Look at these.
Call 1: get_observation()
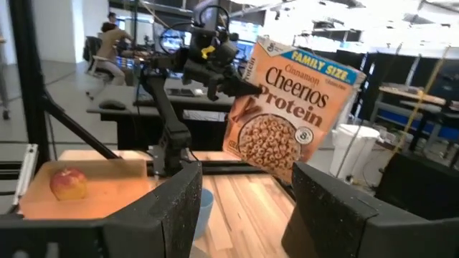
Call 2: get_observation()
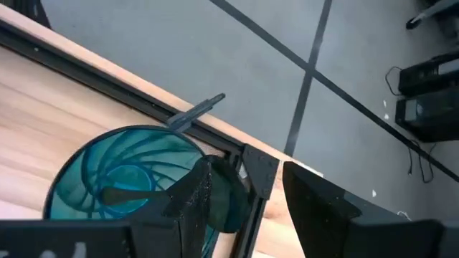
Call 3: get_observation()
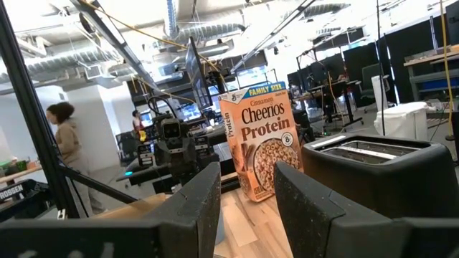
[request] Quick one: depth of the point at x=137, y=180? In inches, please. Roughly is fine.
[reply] 45 in
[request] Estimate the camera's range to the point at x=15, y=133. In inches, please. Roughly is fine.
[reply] 151 in
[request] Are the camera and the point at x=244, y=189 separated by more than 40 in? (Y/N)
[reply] N
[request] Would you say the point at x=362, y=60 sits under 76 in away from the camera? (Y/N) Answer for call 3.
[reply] N
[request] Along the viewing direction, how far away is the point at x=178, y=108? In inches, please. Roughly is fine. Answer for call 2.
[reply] 12 in
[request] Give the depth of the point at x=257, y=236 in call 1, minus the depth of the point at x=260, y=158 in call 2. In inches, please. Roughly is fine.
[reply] 10 in
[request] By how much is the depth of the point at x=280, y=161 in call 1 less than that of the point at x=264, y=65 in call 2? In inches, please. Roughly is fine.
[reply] 35 in
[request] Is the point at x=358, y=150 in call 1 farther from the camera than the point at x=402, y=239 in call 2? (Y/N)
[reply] Y
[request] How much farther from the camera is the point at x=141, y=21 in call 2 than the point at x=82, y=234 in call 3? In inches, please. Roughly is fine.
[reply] 44 in
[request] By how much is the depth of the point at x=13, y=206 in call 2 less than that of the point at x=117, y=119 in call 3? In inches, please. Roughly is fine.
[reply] 197 in
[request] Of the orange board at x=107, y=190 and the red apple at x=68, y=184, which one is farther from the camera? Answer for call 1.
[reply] the orange board
